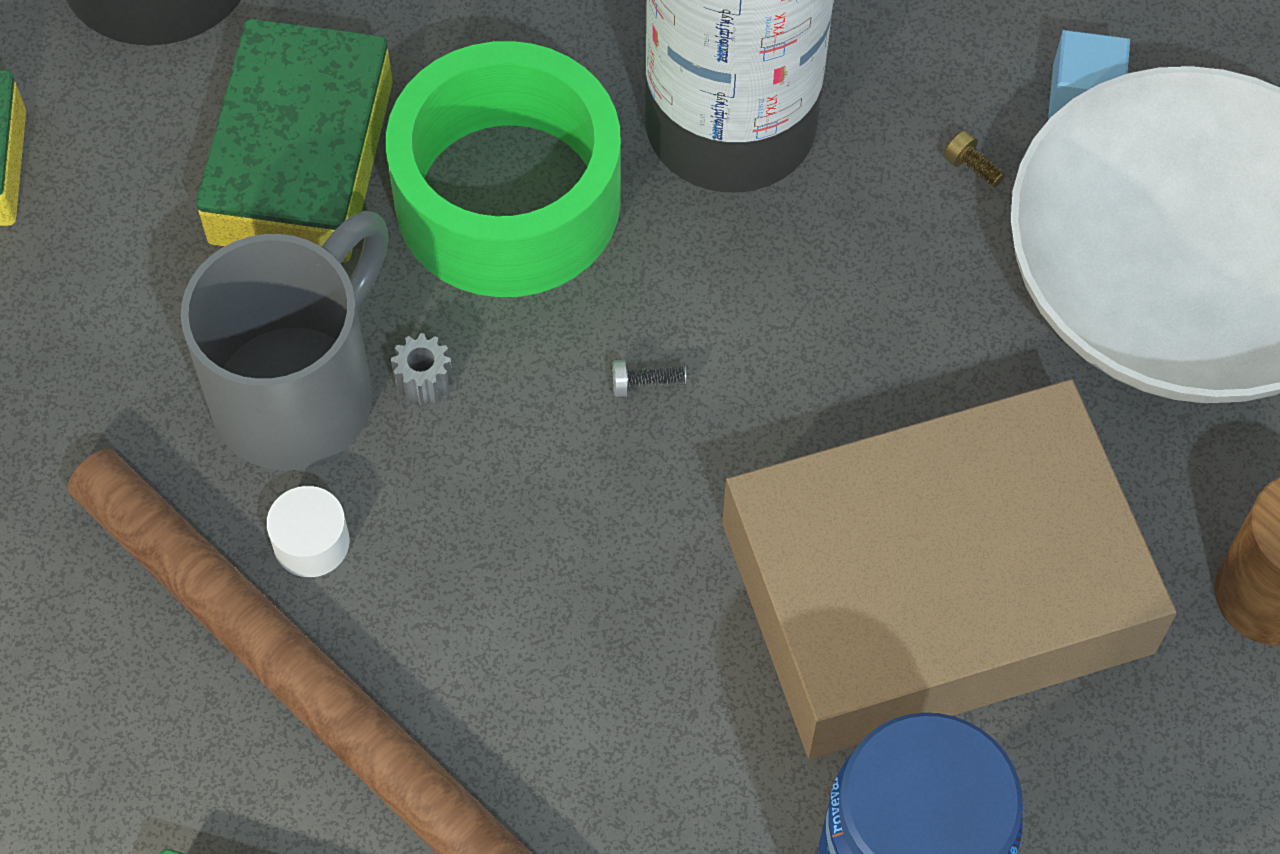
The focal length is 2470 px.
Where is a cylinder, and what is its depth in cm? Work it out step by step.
Position in the image: (308, 531)
Endpoints: (295, 488), (322, 574)
Size in pixels = √((322 - 295)² + (574 - 488)²) = 90 px
True size ≈ 3.6 cm
Distance from the camera = focal length × true size / size in pixels = 2470 × 3.6 / 90 = 98.8 cm
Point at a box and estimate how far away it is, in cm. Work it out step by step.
Position in the image: (944, 566)
Endpoints: (758, 621), (1129, 508)
Size in pixels = √((1129 - 758)² + (621 - 508)²) = 388 px
True size ≈ 15.0 cm
Distance from the camera = focal length × true size / size in pixels = 2470 × 15.0 / 388 = 95.5 cm
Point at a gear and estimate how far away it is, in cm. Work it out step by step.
Position in the image: (422, 360)
Endpoints: (417, 339), (427, 401)
Size in pixels = √((427 - 417)² + (401 - 339)²) = 63 px
True size ≈ 2.6 cm
Distance from the camera = focal length × true size / size in pixels = 2470 × 2.6 / 63 = 101.9 cm
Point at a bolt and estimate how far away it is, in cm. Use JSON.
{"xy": [644, 376], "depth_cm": 102.0}
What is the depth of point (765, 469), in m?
0.963
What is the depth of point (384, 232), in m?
1.007
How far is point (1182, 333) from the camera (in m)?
1.037
